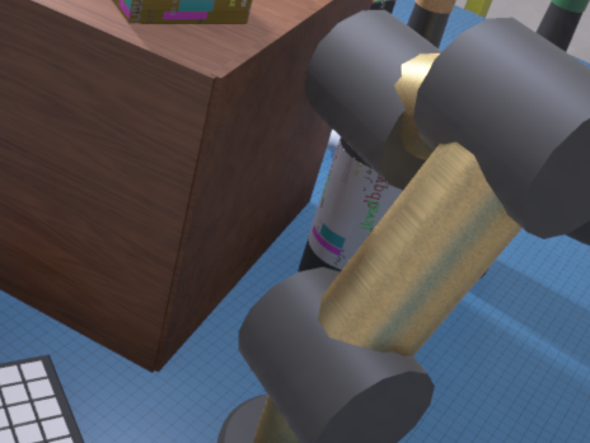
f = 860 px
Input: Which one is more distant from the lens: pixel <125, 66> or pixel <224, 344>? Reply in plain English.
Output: Checking pixel <125, 66> against pixel <224, 344>, the farther from the camera turns out to be pixel <224, 344>.
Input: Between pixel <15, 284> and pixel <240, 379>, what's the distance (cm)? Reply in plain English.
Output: The straight-line distance between pixel <15, 284> and pixel <240, 379> is 20.5 centimeters.
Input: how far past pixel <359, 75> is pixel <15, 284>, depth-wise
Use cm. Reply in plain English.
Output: Pixel <15, 284> is more remote from the camera than pixel <359, 75> by 12.5 centimeters.
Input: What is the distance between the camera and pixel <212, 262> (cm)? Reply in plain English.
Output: The distance from the camera to pixel <212, 262> comes out to 69.3 centimeters.
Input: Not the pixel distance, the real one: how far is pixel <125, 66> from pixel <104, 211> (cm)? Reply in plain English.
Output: Measured point to point, pixel <125, 66> and pixel <104, 211> are 11.9 centimeters apart.
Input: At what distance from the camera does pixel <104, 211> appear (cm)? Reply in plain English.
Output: Pixel <104, 211> sits 62.2 centimeters from the camera.
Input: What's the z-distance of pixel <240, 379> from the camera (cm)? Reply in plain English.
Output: The estimated depth of pixel <240, 379> from the camera is 70.1 centimeters.
